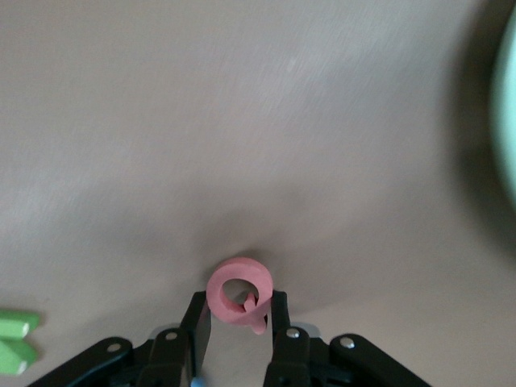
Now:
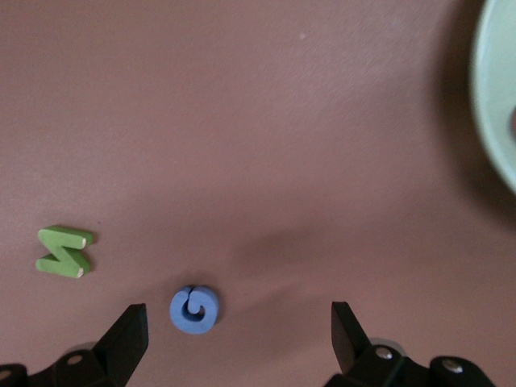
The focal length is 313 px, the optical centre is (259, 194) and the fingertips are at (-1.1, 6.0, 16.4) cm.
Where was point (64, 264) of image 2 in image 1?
[0, 360]
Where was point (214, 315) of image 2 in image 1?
out of view
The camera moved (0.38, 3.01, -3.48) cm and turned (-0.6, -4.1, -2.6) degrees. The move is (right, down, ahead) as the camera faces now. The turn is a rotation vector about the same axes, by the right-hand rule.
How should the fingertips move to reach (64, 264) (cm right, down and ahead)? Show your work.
In image 1: (0, 360)
Lens distortion: small
Without the rotation = (0, 360) rotated by (0.6, 4.1, 2.6) degrees = (30, 336)
Shift in y = 336 - 264 = 72 px
Pixels from centre = 336 - 194 = 142 px
Depth = (focal length · move down - pixels from centre · move ahead) / shift = (313 · 3.01 - 142 · (-3.48)) / 72 = (942.13 - (-494.16)) / 72 = 1436.29 / 72 = 19.9 cm
Right of the camera = (x - centre x) · depth / focal length = (64 - 259) · 19.9 / 313 = -12.4 cm
Down from the camera = (y - centre y) · depth / focal length = (264 - 194) · 19.9 / 313 = 4.5 cm
Offset = (right, down, depth) - fingertips = (-12.4, 4.5, 19.9) - (-1.1, 6.0, 16.4) = (-11.3, -1.5, 3.5) cm
Would the fingertips close on that exact spot? no
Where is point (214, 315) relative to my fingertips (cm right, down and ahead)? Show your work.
In image 1: out of view, so can't triangulate
Estimated depth ≈ 20.1 cm
Right of the camera = (x - centre x) · depth / focal length = (214 - 259) · 20.1 / 313 = -2.9 cm
Down from the camera = (y - centre y) · depth / focal length = (315 - 194) · 20.1 / 313 = 7.8 cm
Offset = (right, down, depth) - fingertips = (-2.9, 7.8, 20.1) - (-1.1, 6.0, 16.4) = (-1.8, 1.8, 3.7) cm
Would the fingertips close on that exact spot? no
